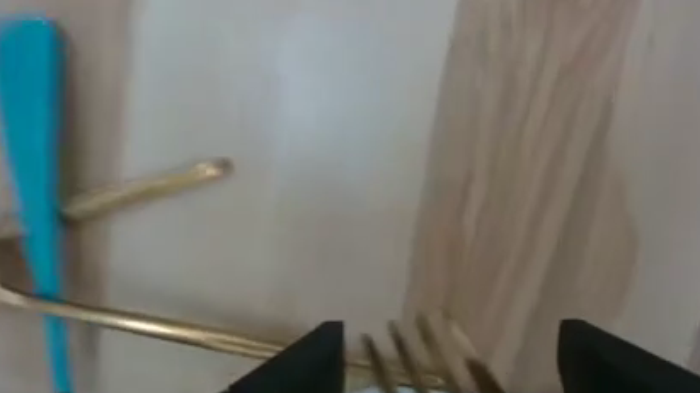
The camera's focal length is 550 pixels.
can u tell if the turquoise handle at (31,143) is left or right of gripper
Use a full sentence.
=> Aligning the TCP with the turquoise handle at (31,143) requires a shift to the left.
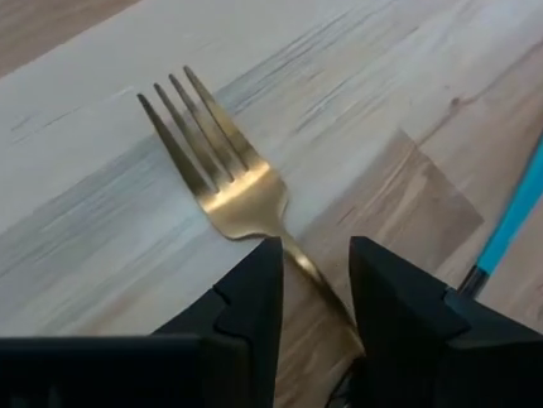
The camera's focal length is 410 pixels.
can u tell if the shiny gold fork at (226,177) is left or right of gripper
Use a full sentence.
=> Aligning the TCP with the shiny gold fork at (226,177) requires a shift to the left.
